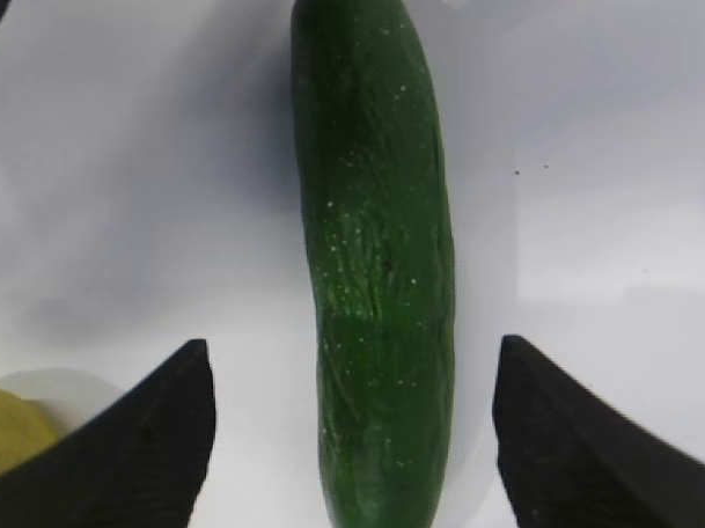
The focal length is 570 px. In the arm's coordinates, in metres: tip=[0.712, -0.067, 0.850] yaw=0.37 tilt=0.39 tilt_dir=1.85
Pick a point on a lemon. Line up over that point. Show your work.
Lemon: pixel (13, 432)
Where the gripper would land: (344, 344)
Gap right in the picture ≈ -0.099 m
Gap up in the picture ≈ -0.028 m
Picture right, in the arm's axes = (cos(yaw), sin(yaw)) = (cos(0.37), sin(0.37)) = (0.932, 0.362)
Picture up, in the arm's axes = (-sin(yaw), cos(yaw)) = (-0.362, 0.932)
Move = gap right × picture right + gap up × picture up = -0.099 × (0.932, 0.362) + (-0.028) × (-0.362, 0.932) = (-0.082, -0.062) m
Target = tip + move = (0.712, -0.067) + (-0.082, -0.062) = (0.630, -0.129) m
Distance to move = √((-0.082)² + (-0.062)²) = 0.103 m
Lined up to begin with (within 0.02 m)? 0.103 ≥ 0.02, so no
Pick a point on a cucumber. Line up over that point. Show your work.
Cucumber: pixel (376, 266)
Where the gripper would land: (344, 344)
Gap right in the picture ≈ 0.008 m
Gap up in the picture ≈ 0.021 m
Picture right, in the arm's axes = (cos(yaw), sin(yaw)) = (cos(0.37), sin(0.37)) = (0.932, 0.362)
Picture up, in the arm's axes = (-sin(yaw), cos(yaw)) = (-0.362, 0.932)
Move = gap right × picture right + gap up × picture up = 0.008 × (0.932, 0.362) + 0.021 × (-0.362, 0.932) = (0.000, 0.022) m
Target = tip + move = (0.712, -0.067) + (0.000, 0.022) = (0.712, -0.045) m
Distance to move = √(0.000² + 0.022²) = 0.022 m
Lined up to begin with (within 0.02 m)? 0.022 ≥ 0.02, so no
